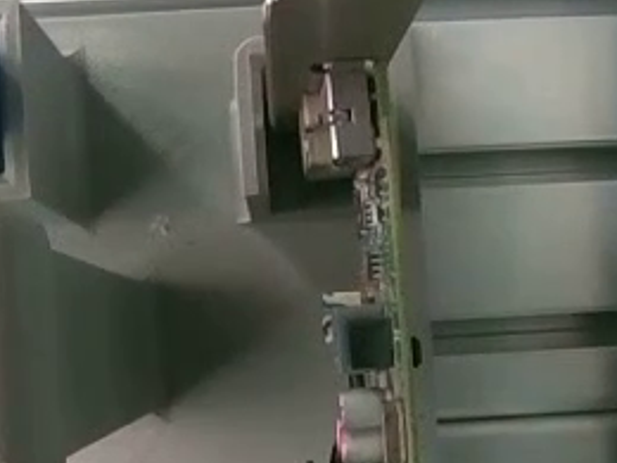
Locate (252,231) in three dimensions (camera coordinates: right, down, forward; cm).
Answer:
(-1.3, 0.0, 21.8)

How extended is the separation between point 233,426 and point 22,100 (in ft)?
0.277

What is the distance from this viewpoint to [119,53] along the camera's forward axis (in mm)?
223

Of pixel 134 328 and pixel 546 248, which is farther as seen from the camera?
pixel 546 248

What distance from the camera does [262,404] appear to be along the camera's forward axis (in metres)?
0.213

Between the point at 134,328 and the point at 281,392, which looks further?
the point at 281,392

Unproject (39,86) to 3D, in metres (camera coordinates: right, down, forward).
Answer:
(-0.053, -0.028, 0.188)

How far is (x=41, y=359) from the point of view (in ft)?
0.265

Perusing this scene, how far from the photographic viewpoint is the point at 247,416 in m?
0.212

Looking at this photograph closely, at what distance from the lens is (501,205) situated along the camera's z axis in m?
0.224

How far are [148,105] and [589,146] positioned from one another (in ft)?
0.342

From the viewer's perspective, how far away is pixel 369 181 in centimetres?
14.8

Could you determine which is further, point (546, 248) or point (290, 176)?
point (546, 248)

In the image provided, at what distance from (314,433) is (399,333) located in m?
0.084

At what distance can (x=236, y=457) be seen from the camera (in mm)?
211

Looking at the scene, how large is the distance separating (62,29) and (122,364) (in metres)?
0.093

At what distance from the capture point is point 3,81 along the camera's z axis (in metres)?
0.179

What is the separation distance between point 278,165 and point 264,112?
2.0 cm

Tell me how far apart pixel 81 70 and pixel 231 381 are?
7.9cm

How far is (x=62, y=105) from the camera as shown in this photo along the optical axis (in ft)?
0.665

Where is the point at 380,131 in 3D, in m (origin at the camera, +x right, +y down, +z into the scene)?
(0.011, -0.014, 0.139)
